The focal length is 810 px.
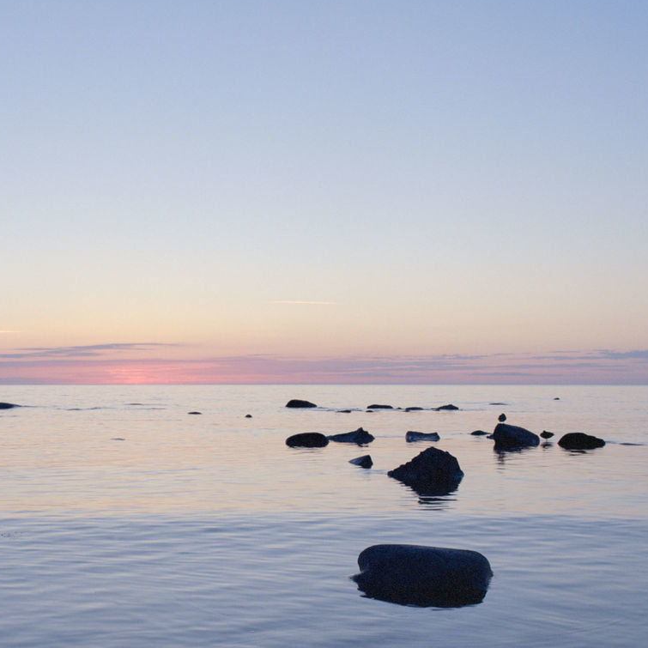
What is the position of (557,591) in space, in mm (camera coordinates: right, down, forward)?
(3701, 4306, 13211)

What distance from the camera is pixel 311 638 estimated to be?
10158mm

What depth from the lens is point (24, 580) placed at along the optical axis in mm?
12832

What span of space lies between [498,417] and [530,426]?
46.3 feet

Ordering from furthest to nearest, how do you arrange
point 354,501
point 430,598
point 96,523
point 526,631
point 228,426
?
point 228,426 → point 354,501 → point 96,523 → point 430,598 → point 526,631

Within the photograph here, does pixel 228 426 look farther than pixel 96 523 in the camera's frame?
Yes

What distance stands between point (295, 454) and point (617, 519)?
1994 centimetres

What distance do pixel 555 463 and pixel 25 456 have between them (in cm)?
2367

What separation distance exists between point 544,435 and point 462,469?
2121 cm

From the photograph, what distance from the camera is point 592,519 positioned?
2094 cm

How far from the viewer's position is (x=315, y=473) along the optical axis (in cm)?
3072

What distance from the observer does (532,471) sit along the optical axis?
3257 centimetres

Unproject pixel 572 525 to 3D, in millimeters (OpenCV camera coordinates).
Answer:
(5914, 4881, 19953)

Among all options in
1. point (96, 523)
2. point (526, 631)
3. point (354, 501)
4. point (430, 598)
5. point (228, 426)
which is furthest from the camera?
point (228, 426)

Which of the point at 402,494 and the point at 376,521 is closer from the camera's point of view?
the point at 376,521

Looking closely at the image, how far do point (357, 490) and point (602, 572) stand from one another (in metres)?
11.9

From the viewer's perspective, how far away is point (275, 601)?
12048 mm

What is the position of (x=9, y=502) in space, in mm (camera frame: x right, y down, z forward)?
(-8868, 5056, 21944)

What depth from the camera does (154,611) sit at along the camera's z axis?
36.6 feet

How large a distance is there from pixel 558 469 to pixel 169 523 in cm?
1950

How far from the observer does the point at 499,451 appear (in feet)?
138

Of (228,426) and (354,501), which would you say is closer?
(354,501)

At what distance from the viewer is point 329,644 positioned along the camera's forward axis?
9.93 meters
